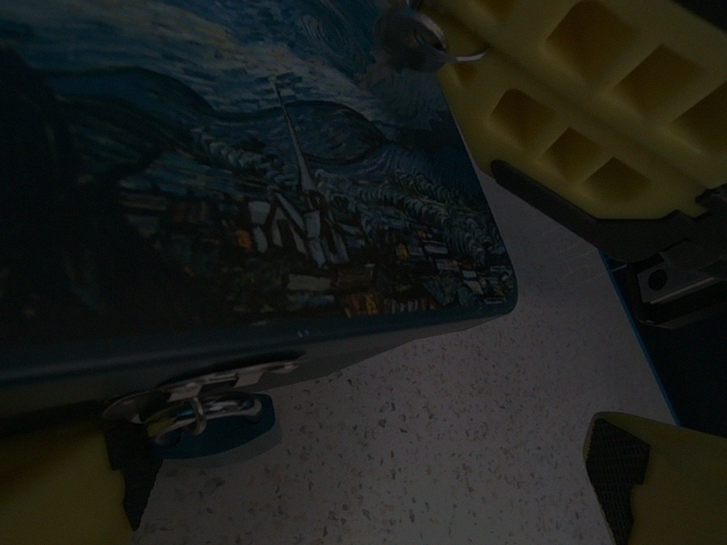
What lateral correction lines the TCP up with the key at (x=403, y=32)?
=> Roughly 5 mm right for the key at (x=403, y=32).
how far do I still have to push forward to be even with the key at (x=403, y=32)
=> Around 21 mm to go.
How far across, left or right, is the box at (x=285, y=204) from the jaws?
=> It's 13 mm left.
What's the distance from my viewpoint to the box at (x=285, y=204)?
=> I'd estimate 65 mm.
